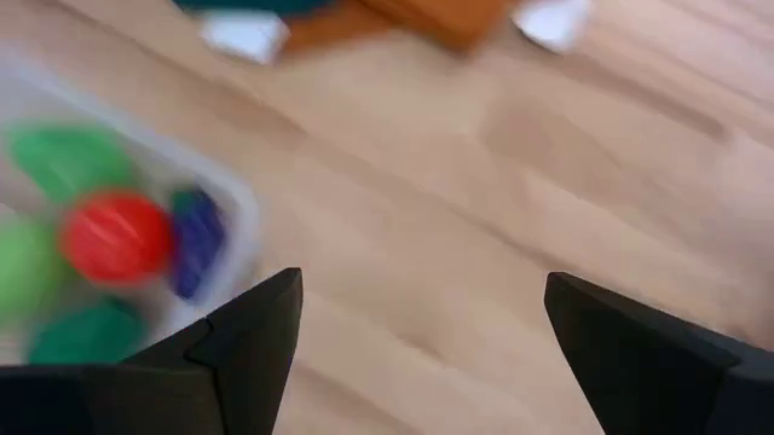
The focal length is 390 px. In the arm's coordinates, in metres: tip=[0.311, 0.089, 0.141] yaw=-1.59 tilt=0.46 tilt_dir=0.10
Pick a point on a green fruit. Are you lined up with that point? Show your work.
Green fruit: pixel (70, 157)
Where the gripper would land: (414, 269)
Offset right in the picture ≈ -0.191 m
Offset up in the picture ≈ 0.062 m
Picture right, in the arm's axes = (cos(yaw), sin(yaw)) = (cos(-1.59), sin(-1.59)) = (-0.019, -1.000)
Picture up, in the arm's axes = (-sin(yaw), cos(yaw)) = (1.000, -0.019)
Move = offset right * picture right + offset up * picture up = -0.191 * (-0.019, -1.000) + 0.062 * (1.000, -0.019) = (0.066, 0.190) m
New position = tip + move = (0.311, 0.089) + (0.066, 0.190) = (0.377, 0.279) m
Distance to move = sqrt(0.066^2 + 0.190^2) = 0.201 m
Lined up (within 0.02 m)? 0.201 >= 0.02, so no
